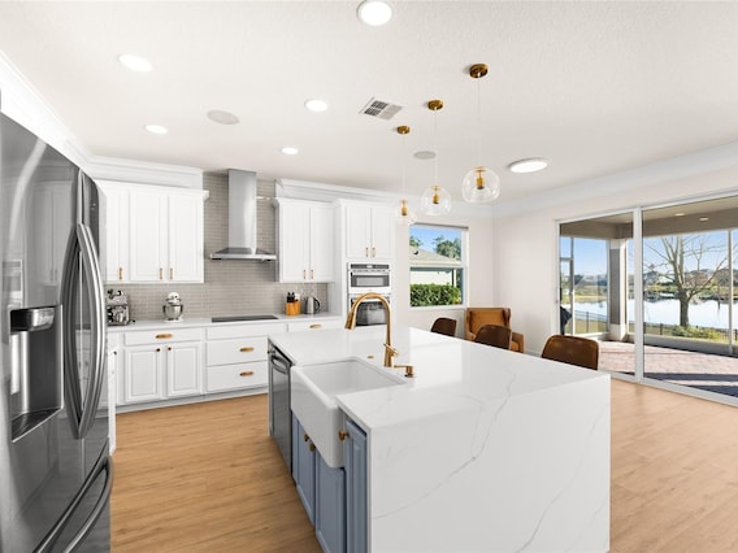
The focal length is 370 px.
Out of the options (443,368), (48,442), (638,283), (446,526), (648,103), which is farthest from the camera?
(638,283)

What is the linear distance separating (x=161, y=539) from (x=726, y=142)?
5591 millimetres

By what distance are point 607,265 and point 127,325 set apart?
19.7 ft

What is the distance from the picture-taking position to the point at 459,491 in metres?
1.28

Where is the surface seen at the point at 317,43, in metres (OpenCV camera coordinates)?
(-0.29, -1.31, 2.07)

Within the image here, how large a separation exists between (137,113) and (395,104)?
2034 millimetres

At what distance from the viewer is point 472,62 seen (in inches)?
88.0

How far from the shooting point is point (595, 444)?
5.27ft

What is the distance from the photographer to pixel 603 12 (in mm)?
1818

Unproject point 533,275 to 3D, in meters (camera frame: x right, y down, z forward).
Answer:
(2.67, -0.01, 5.90)

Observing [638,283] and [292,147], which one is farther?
[638,283]

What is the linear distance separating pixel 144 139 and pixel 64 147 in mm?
633

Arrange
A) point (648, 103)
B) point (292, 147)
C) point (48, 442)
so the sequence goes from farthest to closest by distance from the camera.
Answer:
point (292, 147)
point (648, 103)
point (48, 442)

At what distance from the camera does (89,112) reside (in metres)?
2.92

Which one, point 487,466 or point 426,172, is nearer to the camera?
point 487,466

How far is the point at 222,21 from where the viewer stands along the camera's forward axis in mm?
1897

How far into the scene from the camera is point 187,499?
229 centimetres

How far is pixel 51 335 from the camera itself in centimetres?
105

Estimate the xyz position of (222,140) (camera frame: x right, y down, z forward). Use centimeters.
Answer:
(-138, -129, 352)

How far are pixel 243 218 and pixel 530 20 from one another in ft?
11.8

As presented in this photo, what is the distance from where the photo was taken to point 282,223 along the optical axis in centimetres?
464

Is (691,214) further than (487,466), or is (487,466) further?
(691,214)

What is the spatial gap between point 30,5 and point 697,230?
19.5ft
